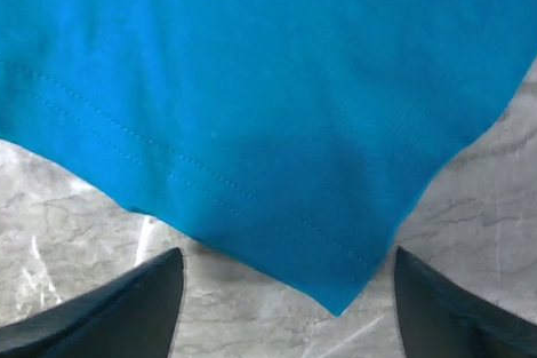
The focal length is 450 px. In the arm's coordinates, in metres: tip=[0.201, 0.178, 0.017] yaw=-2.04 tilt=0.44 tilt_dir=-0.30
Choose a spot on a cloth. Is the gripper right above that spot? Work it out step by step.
Cloth: at (266, 93)
Where the gripper would land: (289, 251)
Error right in the picture ≈ -0.006 m
Error up in the picture ≈ 0.054 m
Picture right, in the arm's axes = (cos(yaw), sin(yaw)) = (cos(-2.04), sin(-2.04)) = (-0.452, -0.892)
Picture up, in the arm's axes = (-sin(yaw), cos(yaw)) = (0.892, -0.452)
Move = error right × picture right + error up × picture up = -0.006 × (-0.452, -0.892) + 0.054 × (0.892, -0.452) = (0.051, -0.019) m
Goal = tip + move = (0.201, 0.178) + (0.051, -0.019) = (0.252, 0.159) m
Length of the move = √(0.051² + (-0.019)²) = 0.054 m
Lined up (within 0.02 m)? 0.054 ≥ 0.02, so no
